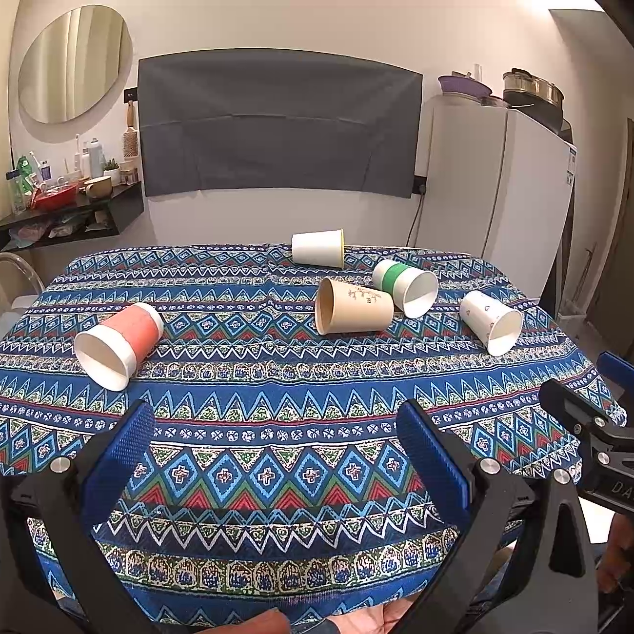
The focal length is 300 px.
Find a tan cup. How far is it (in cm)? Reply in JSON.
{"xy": [343, 307], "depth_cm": 34.1}
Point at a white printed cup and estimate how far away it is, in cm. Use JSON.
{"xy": [495, 322], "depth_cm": 31.8}
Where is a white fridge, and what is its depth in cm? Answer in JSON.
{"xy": [500, 174], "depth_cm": 70.2}
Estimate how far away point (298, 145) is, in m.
1.044
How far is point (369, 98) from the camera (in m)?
0.938
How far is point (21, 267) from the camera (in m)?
0.756
